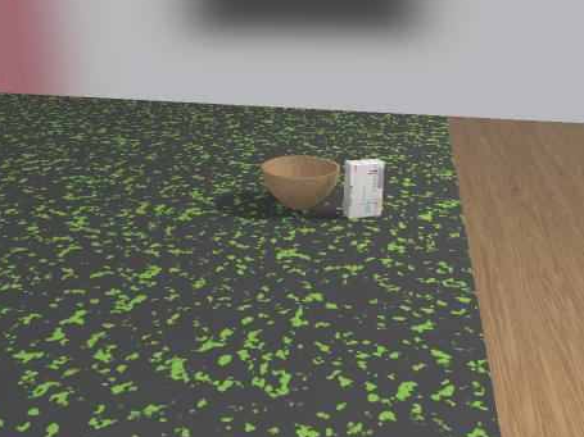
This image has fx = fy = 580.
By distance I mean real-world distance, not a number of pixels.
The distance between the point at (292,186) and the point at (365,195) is 7.4 centimetres.
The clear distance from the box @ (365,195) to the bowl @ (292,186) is 1.0 centimetres.
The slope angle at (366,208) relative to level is 90°.
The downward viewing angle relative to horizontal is 22°.
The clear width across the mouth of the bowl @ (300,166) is 7.5 centimetres.
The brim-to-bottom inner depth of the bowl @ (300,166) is 4.0 centimetres.
